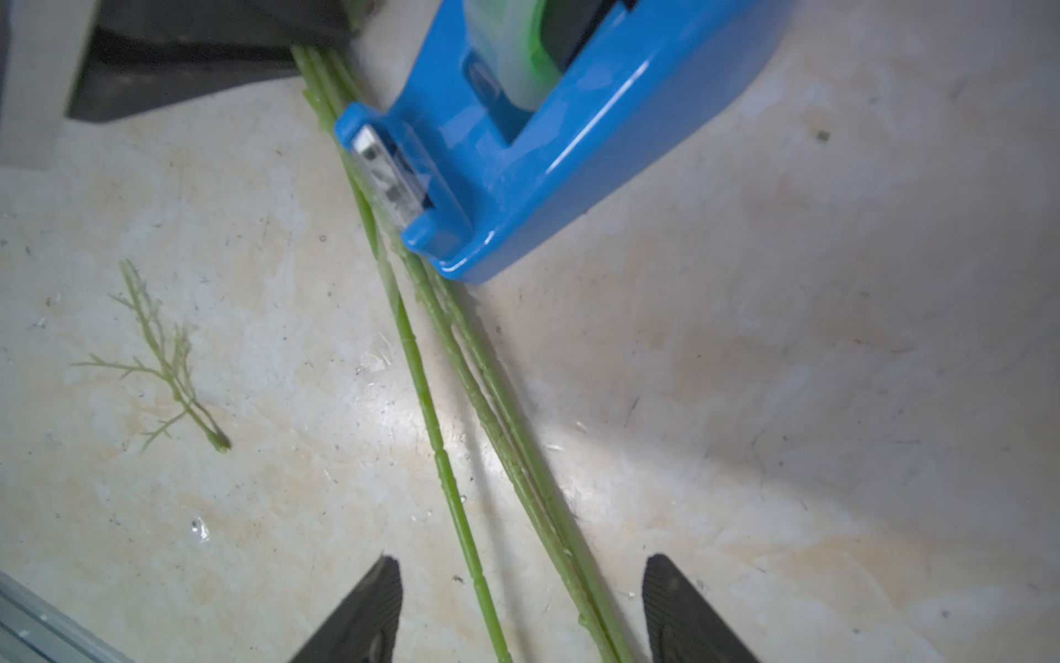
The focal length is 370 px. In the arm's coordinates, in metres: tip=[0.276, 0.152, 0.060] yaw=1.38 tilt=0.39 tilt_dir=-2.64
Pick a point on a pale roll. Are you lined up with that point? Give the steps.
Pale roll: pixel (504, 52)
Where the gripper would land: (558, 463)
Offset right in the picture ≈ -0.006 m
Offset up in the picture ≈ 0.109 m
Picture right, in the arm's axes = (cos(yaw), sin(yaw)) = (cos(1.38), sin(1.38)) = (0.190, 0.982)
Picture up, in the arm's axes = (-sin(yaw), cos(yaw)) = (-0.982, 0.190)
Move = offset right * picture right + offset up * picture up = -0.006 * (0.190, 0.982) + 0.109 * (-0.982, 0.190) = (-0.108, 0.015) m
New position = tip + move = (0.276, 0.152) + (-0.108, 0.015) = (0.168, 0.167) m
Length of the move = sqrt((-0.108)^2 + 0.015^2) = 0.109 m
Lined up (within 0.02 m)? 0.109 >= 0.02, so no
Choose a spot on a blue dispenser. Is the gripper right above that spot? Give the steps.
Blue dispenser: pixel (546, 173)
Where the gripper would land: (558, 463)
Offset right in the picture ≈ 0.001 m
Offset up in the picture ≈ 0.089 m
Picture right, in the arm's axes = (cos(yaw), sin(yaw)) = (cos(1.38), sin(1.38)) = (0.190, 0.982)
Picture up, in the arm's axes = (-sin(yaw), cos(yaw)) = (-0.982, 0.190)
Move = offset right * picture right + offset up * picture up = 0.001 * (0.190, 0.982) + 0.089 * (-0.982, 0.190) = (-0.087, 0.018) m
New position = tip + move = (0.276, 0.152) + (-0.087, 0.018) = (0.189, 0.170) m
Length of the move = sqrt((-0.087)^2 + 0.018^2) = 0.089 m
Lined up (within 0.02 m)? 0.089 >= 0.02, so no
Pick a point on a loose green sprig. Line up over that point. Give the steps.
Loose green sprig: pixel (167, 368)
Where the gripper would land: (558, 463)
Offset right in the picture ≈ -0.200 m
Offset up in the picture ≈ 0.022 m
Picture right, in the arm's axes = (cos(yaw), sin(yaw)) = (cos(1.38), sin(1.38)) = (0.190, 0.982)
Picture up, in the arm's axes = (-sin(yaw), cos(yaw)) = (-0.982, 0.190)
Move = offset right * picture right + offset up * picture up = -0.200 * (0.190, 0.982) + 0.022 * (-0.982, 0.190) = (-0.060, -0.192) m
New position = tip + move = (0.276, 0.152) + (-0.060, -0.192) = (0.216, -0.040) m
Length of the move = sqrt((-0.060)^2 + (-0.192)^2) = 0.201 m
Lined up before moving (within 0.02 m)? 0.201 >= 0.02, so no
